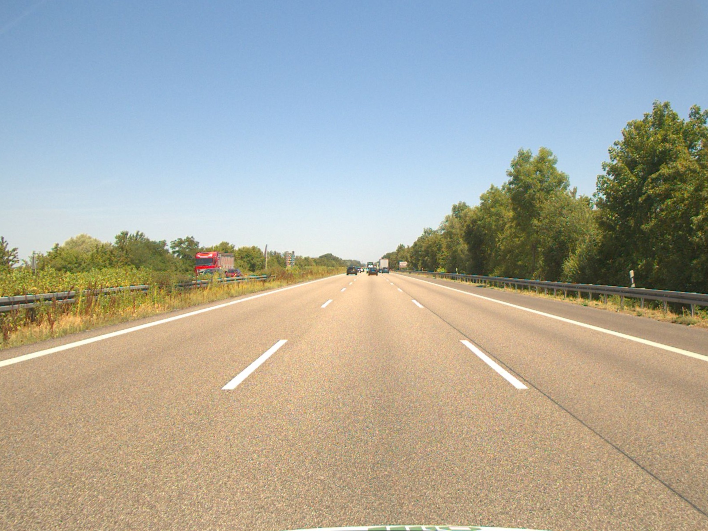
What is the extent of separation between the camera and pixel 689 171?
26.2 meters

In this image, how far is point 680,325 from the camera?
18532 mm

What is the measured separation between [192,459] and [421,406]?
2898mm

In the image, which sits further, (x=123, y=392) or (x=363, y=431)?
(x=123, y=392)

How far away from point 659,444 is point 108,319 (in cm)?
1656

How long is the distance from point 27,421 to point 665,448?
5974 mm

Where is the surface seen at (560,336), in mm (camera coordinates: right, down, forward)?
(4580, 1490, 15628)

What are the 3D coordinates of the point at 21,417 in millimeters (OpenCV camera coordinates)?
(-3326, 1457, 7336)

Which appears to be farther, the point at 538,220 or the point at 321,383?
the point at 538,220

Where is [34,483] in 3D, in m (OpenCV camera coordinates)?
(-2.22, 1.44, 5.07)

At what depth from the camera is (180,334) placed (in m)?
16.0

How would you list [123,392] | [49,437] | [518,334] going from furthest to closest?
[518,334] → [123,392] → [49,437]

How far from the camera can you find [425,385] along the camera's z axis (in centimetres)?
912

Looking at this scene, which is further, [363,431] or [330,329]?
[330,329]

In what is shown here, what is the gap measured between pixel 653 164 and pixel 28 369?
30.4m

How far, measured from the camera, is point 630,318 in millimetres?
20681

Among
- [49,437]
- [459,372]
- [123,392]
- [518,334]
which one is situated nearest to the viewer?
[49,437]

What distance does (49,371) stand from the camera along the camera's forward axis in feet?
34.3

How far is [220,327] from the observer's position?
18.1 metres

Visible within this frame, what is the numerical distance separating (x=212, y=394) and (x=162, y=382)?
1.18m

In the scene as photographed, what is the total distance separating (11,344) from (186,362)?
471 cm

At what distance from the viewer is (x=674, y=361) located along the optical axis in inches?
447

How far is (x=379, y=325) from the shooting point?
18608mm
